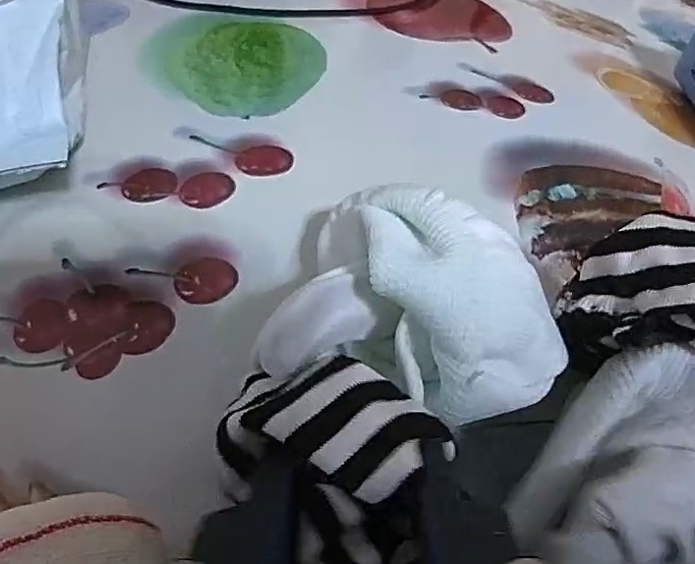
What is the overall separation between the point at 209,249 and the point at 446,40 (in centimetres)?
18.3

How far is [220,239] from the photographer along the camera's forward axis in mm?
188

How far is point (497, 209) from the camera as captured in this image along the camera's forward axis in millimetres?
210

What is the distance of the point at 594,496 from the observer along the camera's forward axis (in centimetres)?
10.6

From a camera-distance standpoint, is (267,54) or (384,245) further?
(267,54)

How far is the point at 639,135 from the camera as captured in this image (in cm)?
25.9

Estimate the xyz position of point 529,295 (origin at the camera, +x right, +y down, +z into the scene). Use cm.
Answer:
(4.1, 0.3, 13.1)

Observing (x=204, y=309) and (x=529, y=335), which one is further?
(x=204, y=309)

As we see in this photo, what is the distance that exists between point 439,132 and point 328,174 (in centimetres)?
5.5

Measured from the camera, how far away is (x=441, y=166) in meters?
0.223

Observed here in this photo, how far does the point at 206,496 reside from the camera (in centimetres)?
13.7

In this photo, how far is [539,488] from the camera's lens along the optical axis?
119 mm

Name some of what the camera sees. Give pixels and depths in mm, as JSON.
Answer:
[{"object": "black-and-white striped sock", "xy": [339, 479], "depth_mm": 104}]

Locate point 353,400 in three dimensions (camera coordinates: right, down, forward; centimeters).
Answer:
(0.1, 2.3, 11.5)

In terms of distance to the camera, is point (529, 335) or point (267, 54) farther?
point (267, 54)

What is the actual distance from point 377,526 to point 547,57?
0.273 metres

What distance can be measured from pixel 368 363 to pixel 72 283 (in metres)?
0.098

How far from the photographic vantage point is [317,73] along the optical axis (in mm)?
258
